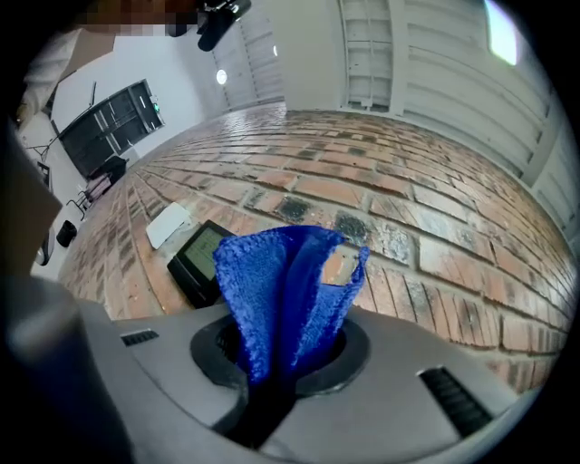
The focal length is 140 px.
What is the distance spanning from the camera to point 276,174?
0.874 ft

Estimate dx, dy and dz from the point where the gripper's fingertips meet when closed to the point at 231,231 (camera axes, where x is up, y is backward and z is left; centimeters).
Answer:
(5.1, -8.0, 7.9)

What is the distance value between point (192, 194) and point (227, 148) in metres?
0.292

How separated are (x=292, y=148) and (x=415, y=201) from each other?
320 mm

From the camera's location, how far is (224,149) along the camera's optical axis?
447mm

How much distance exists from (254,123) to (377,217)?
0.902m

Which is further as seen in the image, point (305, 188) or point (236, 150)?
point (236, 150)

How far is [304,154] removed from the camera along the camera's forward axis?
12.24 inches

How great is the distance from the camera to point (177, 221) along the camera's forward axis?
20.9 cm

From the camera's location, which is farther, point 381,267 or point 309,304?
point 381,267

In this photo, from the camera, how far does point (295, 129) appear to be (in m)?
0.479

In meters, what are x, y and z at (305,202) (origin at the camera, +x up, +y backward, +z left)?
(0.042, -0.204, -0.022)

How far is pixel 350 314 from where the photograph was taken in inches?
2.99

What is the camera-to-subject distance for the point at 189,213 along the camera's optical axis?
0.227m

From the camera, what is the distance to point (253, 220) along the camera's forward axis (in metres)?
0.194

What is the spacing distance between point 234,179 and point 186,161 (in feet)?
1.391

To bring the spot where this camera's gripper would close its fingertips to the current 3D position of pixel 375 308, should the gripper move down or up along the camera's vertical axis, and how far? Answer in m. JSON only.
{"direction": "down", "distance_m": 0.021}

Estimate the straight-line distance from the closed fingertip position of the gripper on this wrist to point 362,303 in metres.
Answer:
0.076

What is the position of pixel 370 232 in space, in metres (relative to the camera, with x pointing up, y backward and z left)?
(-0.003, -0.158, -0.098)

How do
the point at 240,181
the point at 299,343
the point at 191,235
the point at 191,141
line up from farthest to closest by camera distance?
the point at 191,141
the point at 240,181
the point at 191,235
the point at 299,343

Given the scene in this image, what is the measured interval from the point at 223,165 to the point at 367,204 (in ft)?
1.232

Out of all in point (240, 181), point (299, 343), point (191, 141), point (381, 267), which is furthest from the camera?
point (191, 141)

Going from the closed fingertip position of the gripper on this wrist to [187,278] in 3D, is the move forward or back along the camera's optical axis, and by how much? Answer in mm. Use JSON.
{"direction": "forward", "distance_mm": 29}

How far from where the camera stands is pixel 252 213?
0.669 ft

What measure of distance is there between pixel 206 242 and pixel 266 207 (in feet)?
0.327

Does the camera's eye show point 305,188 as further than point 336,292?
Yes

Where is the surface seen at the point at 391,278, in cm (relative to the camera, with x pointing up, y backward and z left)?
(-5.1, -12.0, -10.5)
